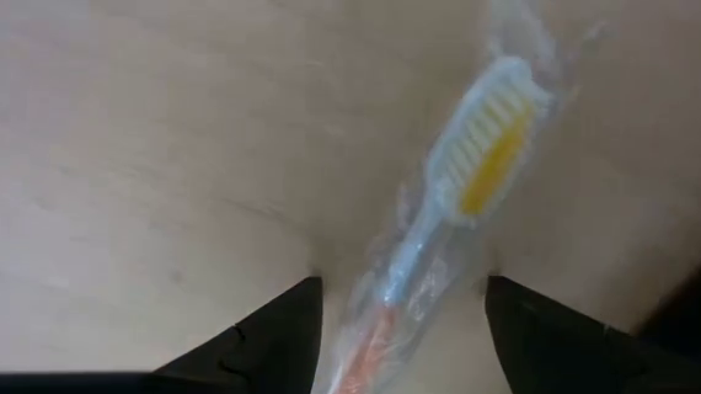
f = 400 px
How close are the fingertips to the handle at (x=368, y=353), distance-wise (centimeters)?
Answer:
3.1 centimeters.
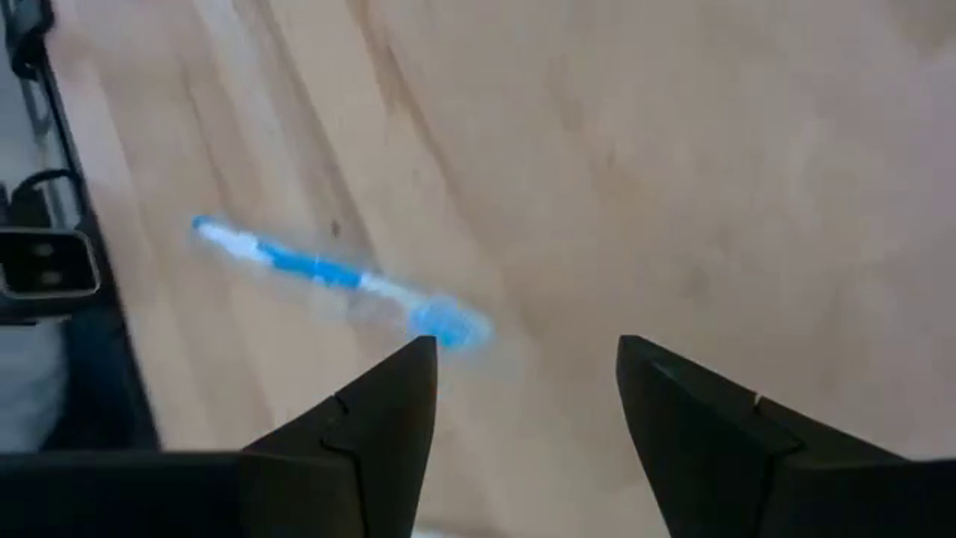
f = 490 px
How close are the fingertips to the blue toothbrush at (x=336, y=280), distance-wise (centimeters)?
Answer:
13.8 centimeters.
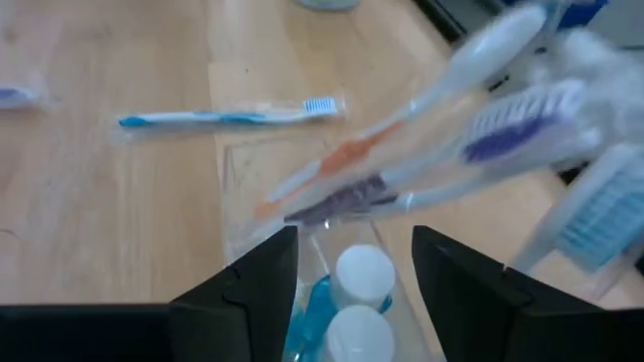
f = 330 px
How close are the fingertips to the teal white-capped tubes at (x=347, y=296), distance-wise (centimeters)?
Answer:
2.4 centimeters.
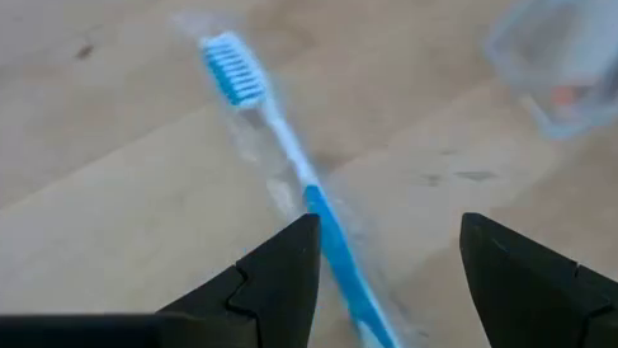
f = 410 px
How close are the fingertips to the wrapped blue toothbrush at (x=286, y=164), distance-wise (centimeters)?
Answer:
5.7 centimeters.
